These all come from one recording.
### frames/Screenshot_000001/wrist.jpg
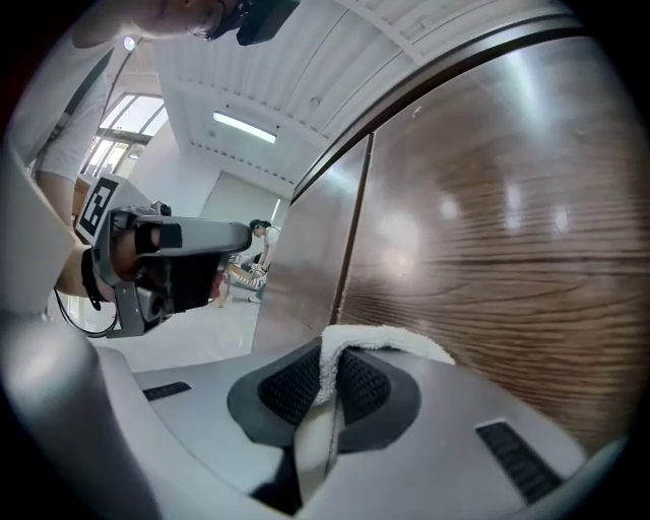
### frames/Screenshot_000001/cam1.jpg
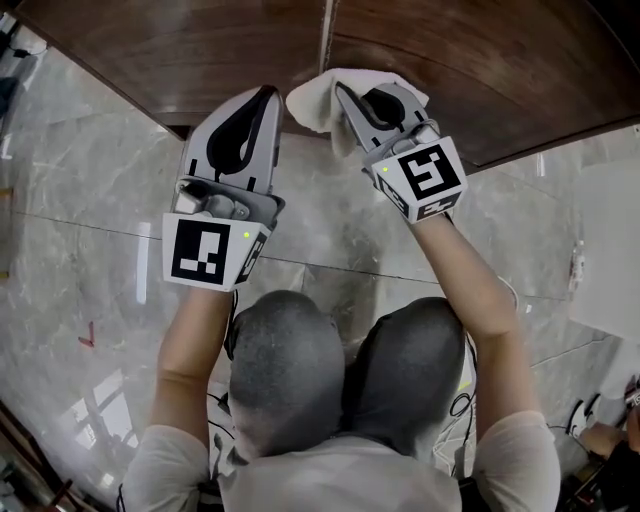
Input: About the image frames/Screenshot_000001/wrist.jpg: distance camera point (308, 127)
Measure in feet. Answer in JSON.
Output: {"answer_ft": 7.3}
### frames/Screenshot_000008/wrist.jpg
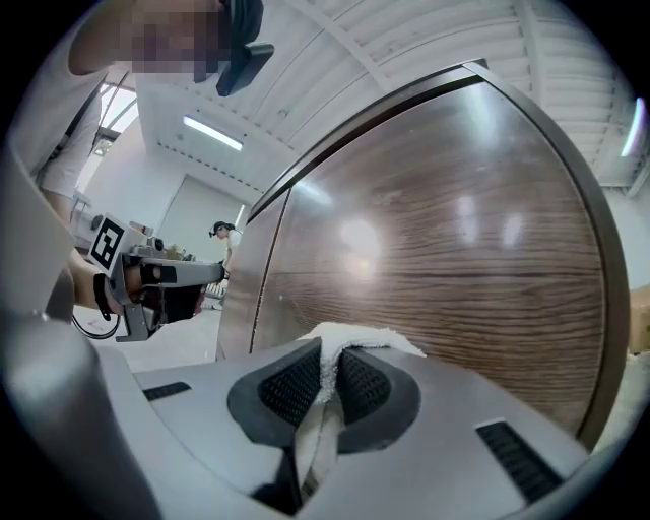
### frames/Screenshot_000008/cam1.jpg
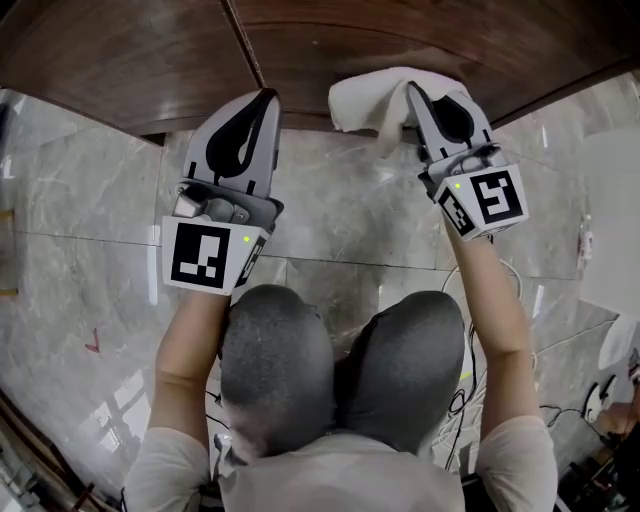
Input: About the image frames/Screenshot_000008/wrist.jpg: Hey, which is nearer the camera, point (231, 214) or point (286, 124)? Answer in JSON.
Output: {"answer": "point (286, 124)"}
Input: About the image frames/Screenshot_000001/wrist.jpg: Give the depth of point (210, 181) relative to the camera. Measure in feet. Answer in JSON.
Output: {"answer_ft": 10.6}
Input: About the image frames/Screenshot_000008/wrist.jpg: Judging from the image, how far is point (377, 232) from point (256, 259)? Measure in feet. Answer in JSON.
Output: {"answer_ft": 1.0}
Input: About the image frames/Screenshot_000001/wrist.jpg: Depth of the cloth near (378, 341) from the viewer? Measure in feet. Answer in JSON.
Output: {"answer_ft": 0.3}
